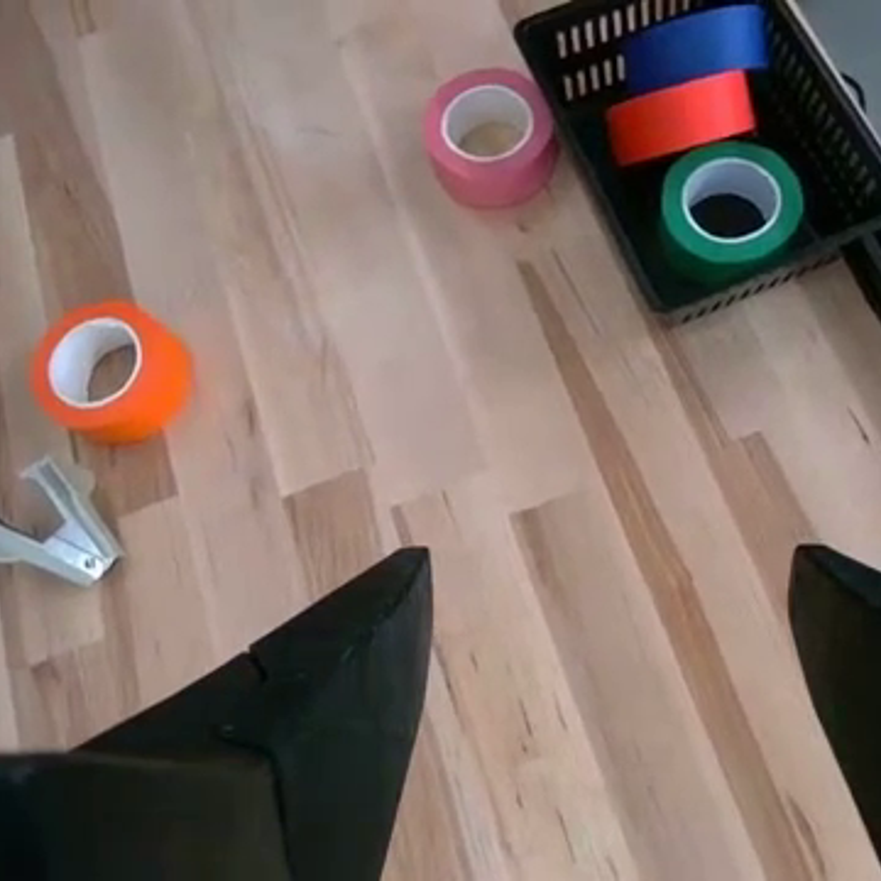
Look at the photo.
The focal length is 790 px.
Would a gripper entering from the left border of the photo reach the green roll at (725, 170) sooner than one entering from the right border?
no
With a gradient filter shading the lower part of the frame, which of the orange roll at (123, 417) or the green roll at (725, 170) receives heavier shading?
the orange roll
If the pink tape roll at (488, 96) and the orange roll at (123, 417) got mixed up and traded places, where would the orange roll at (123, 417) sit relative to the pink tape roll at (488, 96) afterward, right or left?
right
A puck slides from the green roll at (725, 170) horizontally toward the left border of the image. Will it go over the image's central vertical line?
yes
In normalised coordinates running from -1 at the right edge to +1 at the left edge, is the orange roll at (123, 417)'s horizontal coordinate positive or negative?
positive
